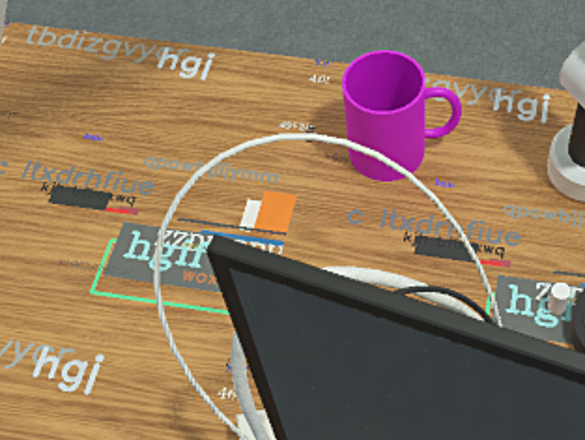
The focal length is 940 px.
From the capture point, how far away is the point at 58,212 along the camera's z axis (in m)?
0.984

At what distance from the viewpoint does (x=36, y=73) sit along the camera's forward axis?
3.586 ft

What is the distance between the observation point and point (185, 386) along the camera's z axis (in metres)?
0.861

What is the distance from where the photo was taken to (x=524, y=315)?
86.0cm

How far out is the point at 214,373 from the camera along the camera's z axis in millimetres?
865

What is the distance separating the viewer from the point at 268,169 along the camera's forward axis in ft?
3.235

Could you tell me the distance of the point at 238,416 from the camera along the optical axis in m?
0.802

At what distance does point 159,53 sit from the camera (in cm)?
109.2
